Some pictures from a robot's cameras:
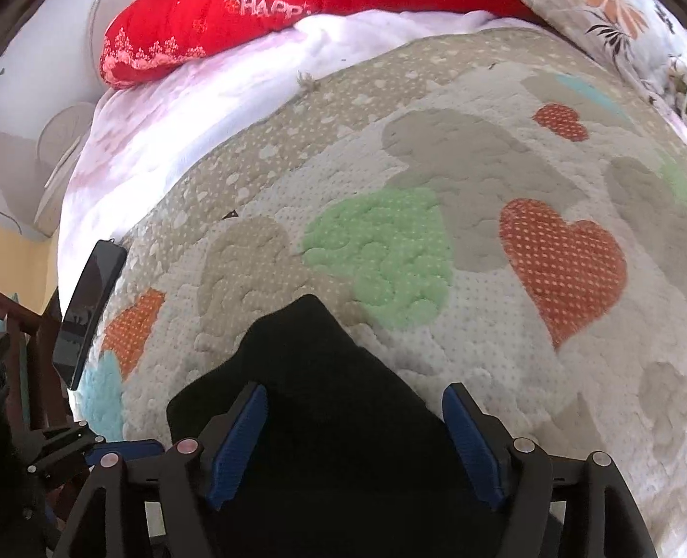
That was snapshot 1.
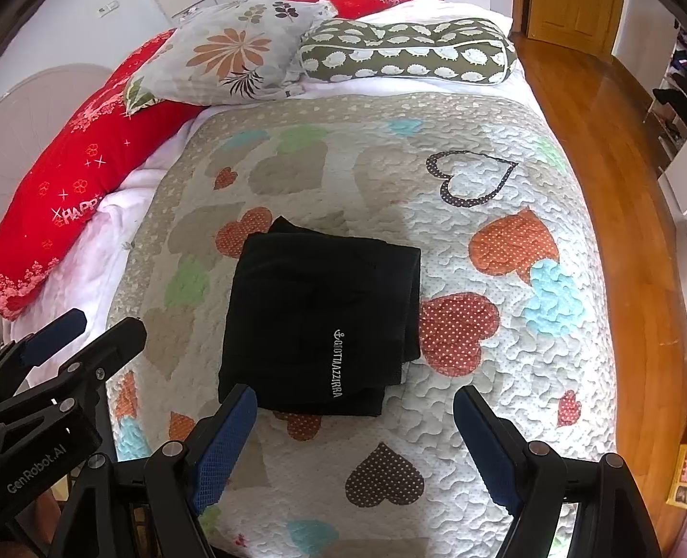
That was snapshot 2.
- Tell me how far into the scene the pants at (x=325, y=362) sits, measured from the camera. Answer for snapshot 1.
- 12.8 cm
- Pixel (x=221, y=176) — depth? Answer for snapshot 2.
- 45.9 cm
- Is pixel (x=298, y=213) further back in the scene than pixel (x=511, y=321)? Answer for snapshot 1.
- yes
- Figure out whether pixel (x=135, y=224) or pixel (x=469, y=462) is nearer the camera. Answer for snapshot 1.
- pixel (x=469, y=462)
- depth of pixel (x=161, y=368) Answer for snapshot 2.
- 35.3 cm
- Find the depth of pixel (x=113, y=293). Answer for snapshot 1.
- 22.8 cm
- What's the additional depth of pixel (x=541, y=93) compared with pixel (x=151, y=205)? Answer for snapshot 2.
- 66.6 cm
